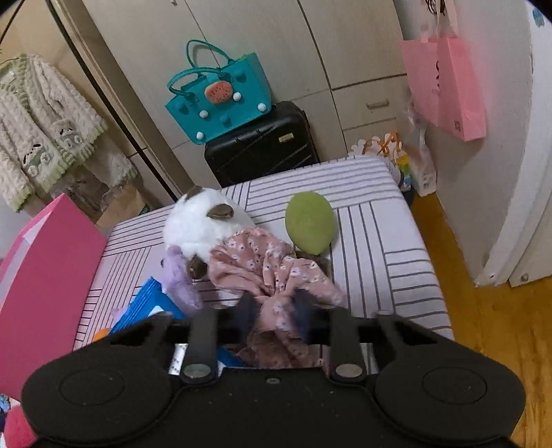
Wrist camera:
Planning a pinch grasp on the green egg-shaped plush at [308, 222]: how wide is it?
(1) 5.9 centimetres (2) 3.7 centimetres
2
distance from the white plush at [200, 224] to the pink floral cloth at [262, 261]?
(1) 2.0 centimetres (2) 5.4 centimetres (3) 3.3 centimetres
2
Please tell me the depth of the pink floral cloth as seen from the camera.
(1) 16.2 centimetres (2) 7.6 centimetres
1
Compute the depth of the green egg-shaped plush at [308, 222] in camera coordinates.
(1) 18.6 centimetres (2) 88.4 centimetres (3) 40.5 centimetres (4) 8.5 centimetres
1
